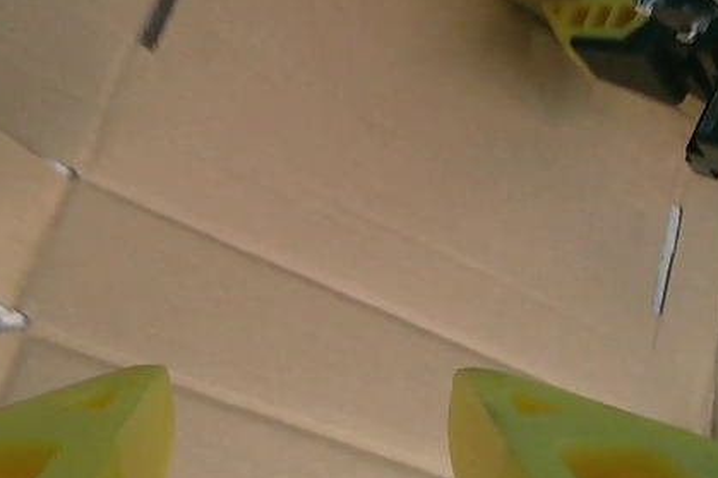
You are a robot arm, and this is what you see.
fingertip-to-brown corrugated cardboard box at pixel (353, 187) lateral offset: 18 millimetres right
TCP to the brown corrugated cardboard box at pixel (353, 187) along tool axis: 184 millimetres
